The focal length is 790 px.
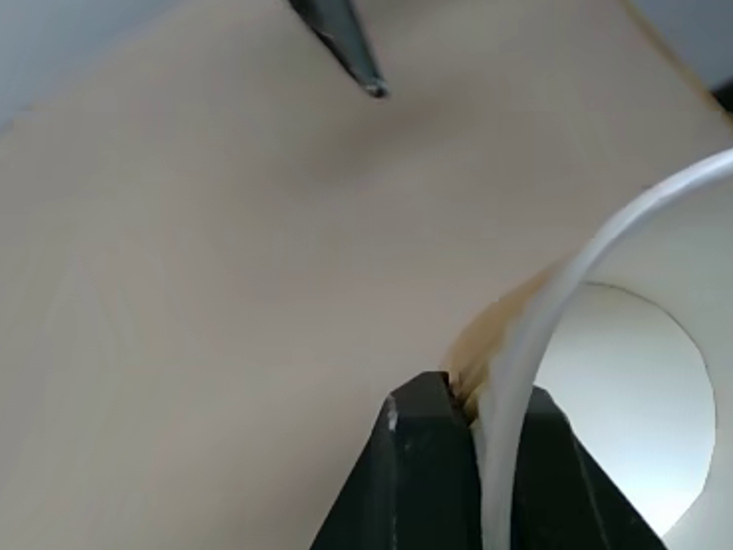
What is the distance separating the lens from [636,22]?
0.42 meters

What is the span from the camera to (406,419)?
0.234 ft

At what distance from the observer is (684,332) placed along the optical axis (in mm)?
128

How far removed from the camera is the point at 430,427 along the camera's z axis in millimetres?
70

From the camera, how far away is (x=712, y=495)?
5.08 inches

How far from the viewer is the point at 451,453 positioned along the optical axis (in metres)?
0.07

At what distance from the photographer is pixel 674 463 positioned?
0.13 meters
